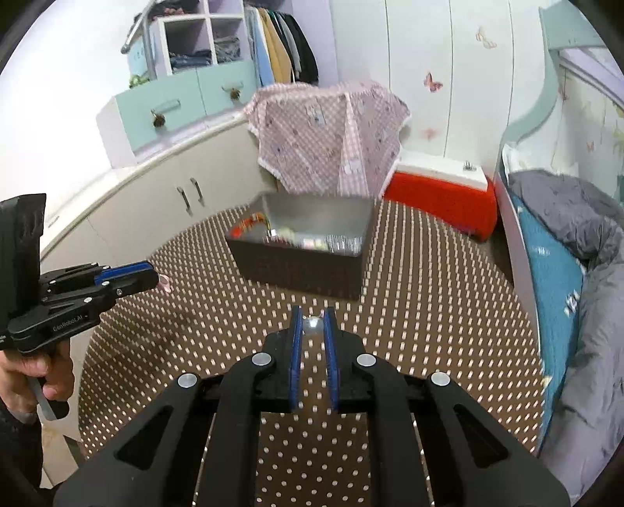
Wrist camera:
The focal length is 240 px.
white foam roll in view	N
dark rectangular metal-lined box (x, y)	299,270
